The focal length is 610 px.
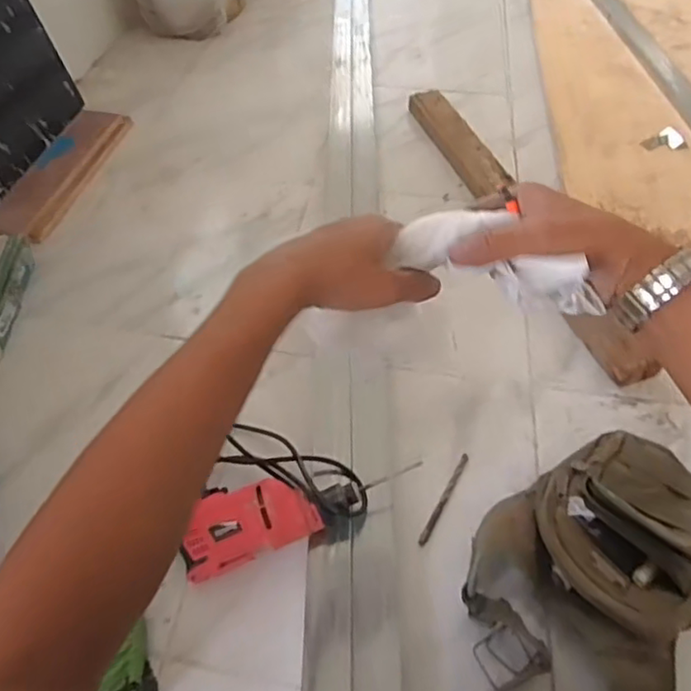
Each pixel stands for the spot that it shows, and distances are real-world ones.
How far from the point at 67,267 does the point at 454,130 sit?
806 millimetres

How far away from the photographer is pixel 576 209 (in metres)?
0.40

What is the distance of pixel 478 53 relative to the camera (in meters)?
1.49

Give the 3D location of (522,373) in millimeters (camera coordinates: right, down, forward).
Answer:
(265, 30, 946)

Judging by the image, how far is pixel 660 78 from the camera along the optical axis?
1.35 m

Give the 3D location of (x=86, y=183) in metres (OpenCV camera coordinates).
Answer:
(-0.522, -0.332, 1.171)

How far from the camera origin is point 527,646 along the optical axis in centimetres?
71.7

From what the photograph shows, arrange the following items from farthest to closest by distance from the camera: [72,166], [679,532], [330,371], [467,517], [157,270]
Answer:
[72,166], [157,270], [330,371], [467,517], [679,532]

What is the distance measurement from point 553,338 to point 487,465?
0.767 ft

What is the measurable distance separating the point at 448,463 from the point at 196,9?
132.0 cm

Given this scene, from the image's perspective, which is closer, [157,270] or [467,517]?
[467,517]

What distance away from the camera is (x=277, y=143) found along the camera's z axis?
1.25m

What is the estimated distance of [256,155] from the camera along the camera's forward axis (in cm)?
123.1

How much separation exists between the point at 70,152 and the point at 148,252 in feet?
1.25

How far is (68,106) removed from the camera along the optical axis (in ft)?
4.11

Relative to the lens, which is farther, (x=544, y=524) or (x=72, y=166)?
(x=72, y=166)

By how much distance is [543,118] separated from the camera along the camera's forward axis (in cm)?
128.5

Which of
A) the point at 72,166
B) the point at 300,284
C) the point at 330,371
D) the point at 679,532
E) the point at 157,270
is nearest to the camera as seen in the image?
the point at 300,284

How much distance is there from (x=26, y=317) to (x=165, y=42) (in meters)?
0.96

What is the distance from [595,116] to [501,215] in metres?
1.02

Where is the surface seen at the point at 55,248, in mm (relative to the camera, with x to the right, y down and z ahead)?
(-503, -176, 1028)

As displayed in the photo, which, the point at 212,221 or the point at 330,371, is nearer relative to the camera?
the point at 330,371

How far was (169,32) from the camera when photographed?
1522 millimetres
